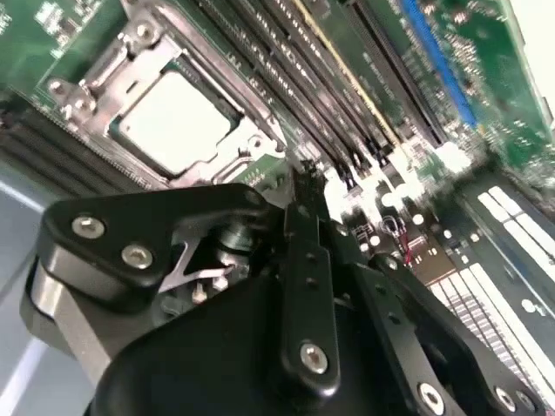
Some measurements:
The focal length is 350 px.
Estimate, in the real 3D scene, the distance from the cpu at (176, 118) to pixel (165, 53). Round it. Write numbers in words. three centimetres
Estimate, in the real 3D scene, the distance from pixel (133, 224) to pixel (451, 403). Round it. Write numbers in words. eight centimetres
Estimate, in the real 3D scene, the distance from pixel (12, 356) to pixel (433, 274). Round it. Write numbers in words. twenty-two centimetres
